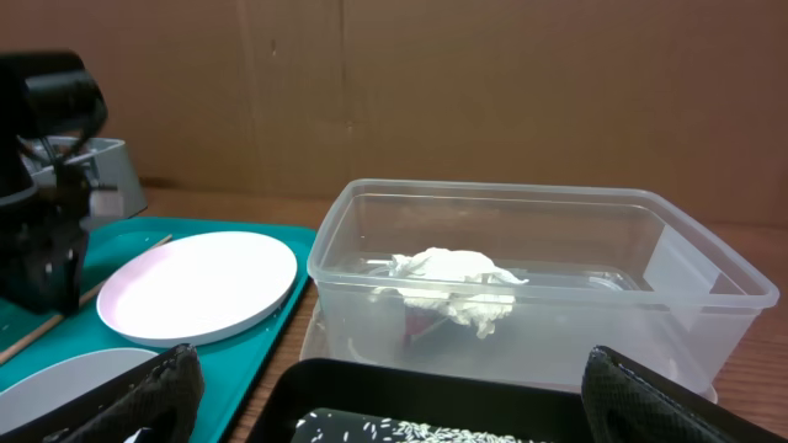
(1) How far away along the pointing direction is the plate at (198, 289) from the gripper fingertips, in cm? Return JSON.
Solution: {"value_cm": 27.1}
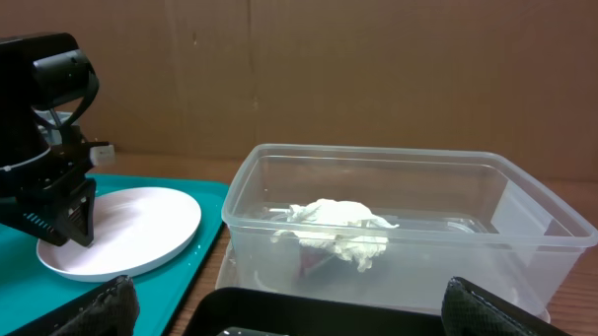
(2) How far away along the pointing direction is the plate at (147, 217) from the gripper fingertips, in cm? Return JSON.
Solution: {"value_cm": 30.5}
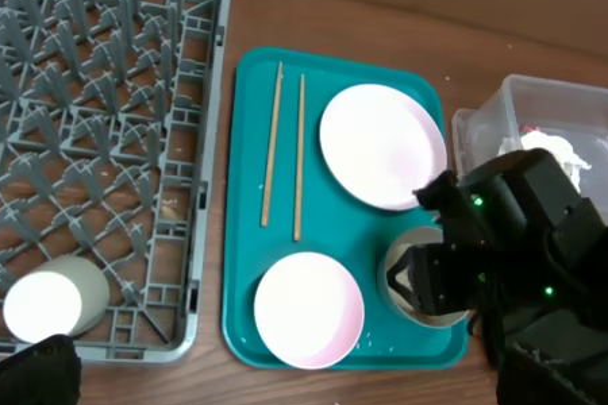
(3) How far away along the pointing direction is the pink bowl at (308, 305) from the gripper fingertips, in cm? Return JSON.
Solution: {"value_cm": 31.2}
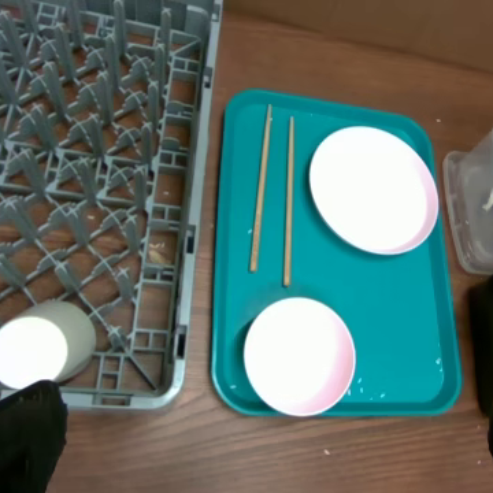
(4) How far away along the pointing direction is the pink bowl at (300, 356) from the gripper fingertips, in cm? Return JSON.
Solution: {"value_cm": 30.9}
